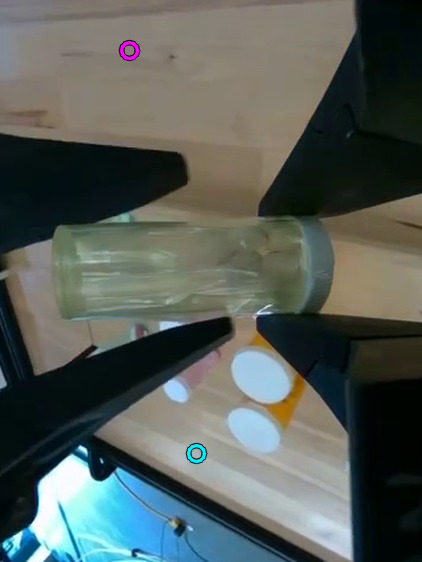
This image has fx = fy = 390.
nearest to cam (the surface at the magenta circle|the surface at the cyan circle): the surface at the magenta circle
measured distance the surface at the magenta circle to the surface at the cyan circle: 50 cm
